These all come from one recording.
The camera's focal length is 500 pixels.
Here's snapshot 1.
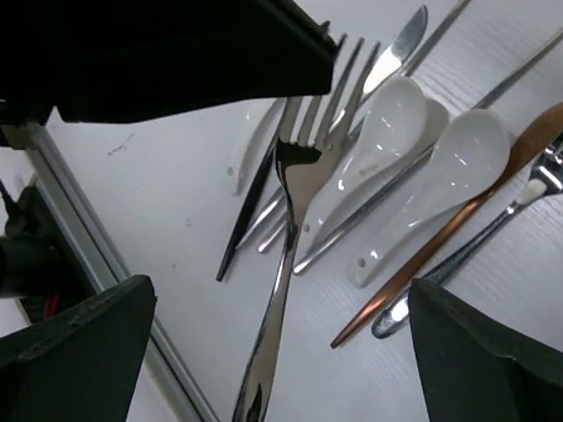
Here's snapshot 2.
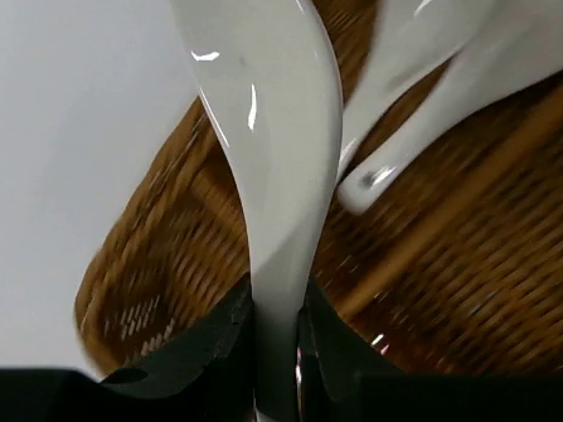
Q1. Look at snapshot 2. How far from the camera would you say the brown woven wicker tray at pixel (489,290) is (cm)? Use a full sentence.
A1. Along the camera's viewing axis, the brown woven wicker tray at pixel (489,290) is 22.2 cm out.

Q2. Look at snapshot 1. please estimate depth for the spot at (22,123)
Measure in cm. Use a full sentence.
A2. The distance between the lens and the spot at (22,123) is 14.0 cm.

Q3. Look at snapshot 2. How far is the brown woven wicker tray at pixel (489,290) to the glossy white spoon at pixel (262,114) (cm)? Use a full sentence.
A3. In the real scene, the brown woven wicker tray at pixel (489,290) and the glossy white spoon at pixel (262,114) are separated by 14.8 cm, point to point.

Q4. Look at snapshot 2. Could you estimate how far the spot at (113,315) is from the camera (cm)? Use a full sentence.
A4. The distance between the camera and the spot at (113,315) comes out to 26.4 cm.

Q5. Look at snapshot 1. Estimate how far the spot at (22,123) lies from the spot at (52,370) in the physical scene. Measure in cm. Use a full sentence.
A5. The segment joining the spot at (52,370) and the spot at (22,123) has a length of 7.9 cm.

